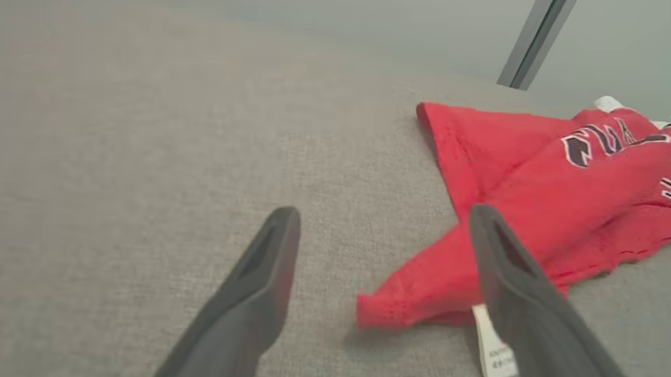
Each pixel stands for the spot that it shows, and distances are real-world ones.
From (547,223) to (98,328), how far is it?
0.644ft

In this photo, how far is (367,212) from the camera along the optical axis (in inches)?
8.80

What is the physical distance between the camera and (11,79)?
262mm

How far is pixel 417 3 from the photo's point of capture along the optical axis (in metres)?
0.66

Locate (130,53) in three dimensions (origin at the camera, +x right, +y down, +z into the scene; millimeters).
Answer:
(-139, -93, 310)

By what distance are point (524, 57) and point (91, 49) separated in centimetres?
67.8

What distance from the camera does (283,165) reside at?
0.787 feet

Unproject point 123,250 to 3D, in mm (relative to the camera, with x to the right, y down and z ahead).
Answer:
(-85, 25, 184)

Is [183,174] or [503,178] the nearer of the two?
[183,174]

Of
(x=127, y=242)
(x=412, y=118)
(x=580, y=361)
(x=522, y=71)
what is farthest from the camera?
(x=522, y=71)

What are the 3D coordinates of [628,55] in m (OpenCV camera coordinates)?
(0.524, -0.240, 0.701)

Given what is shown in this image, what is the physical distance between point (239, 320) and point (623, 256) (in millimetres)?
238

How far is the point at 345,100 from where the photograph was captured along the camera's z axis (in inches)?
12.32

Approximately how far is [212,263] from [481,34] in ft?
2.11

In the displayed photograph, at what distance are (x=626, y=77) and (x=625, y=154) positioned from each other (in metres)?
0.63

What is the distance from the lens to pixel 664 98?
29.47 inches

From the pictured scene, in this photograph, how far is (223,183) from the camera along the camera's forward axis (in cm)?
22.3

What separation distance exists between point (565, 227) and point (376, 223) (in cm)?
9.6

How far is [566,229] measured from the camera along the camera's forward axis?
0.667 ft

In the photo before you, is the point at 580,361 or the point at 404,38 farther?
the point at 404,38

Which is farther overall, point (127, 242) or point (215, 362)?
point (127, 242)

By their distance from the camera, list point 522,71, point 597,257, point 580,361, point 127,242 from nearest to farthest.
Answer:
point 580,361, point 127,242, point 597,257, point 522,71

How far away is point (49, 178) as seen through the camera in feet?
0.68
